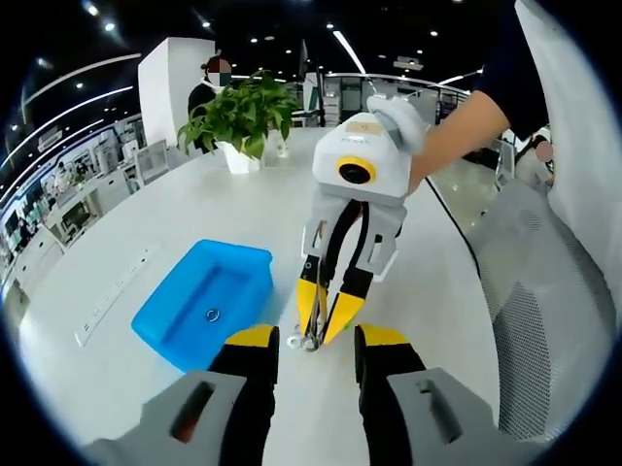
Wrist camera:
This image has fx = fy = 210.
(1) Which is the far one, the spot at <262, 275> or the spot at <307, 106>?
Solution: spot at <307, 106>
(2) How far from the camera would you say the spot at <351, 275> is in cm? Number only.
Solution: 15.7
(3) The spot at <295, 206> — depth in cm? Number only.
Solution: 43.8
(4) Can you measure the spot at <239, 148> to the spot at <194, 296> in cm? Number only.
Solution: 43.2
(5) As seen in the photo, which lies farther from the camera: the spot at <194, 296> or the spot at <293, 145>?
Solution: spot at <293, 145>
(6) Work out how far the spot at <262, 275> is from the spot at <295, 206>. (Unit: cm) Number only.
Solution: 23.7
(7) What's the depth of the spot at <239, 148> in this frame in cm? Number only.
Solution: 51.6
